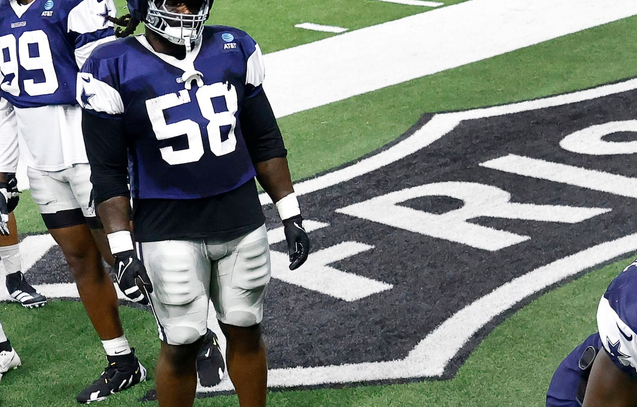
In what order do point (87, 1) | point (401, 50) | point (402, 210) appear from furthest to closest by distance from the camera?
1. point (401, 50)
2. point (402, 210)
3. point (87, 1)

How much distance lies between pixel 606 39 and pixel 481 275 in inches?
188

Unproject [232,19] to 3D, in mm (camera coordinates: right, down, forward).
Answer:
(-844, -1828, 14434)

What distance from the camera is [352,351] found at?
715 cm

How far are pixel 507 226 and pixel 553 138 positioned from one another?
1.55 metres

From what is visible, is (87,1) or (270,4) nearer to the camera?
(87,1)

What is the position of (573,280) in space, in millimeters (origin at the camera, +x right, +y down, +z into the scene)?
(1367, 411, 7535)

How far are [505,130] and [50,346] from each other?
12.2 feet

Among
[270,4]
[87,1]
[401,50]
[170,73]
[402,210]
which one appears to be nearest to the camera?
[170,73]

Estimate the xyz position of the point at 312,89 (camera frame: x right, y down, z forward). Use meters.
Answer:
(-0.05, -0.92, 11.73)

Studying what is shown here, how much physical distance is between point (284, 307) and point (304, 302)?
0.36ft

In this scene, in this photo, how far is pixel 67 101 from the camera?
698 cm

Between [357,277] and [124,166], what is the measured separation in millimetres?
2414

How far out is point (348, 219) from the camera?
347 inches

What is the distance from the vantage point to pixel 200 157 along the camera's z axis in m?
5.74

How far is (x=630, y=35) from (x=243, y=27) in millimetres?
4275

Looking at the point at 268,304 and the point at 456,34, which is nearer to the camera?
the point at 268,304

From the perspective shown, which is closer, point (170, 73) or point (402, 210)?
point (170, 73)

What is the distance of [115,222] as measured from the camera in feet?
19.1

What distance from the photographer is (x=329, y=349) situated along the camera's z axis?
7226 millimetres

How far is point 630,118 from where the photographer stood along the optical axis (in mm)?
9915

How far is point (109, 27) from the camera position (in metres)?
7.05

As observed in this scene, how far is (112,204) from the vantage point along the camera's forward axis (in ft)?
19.2
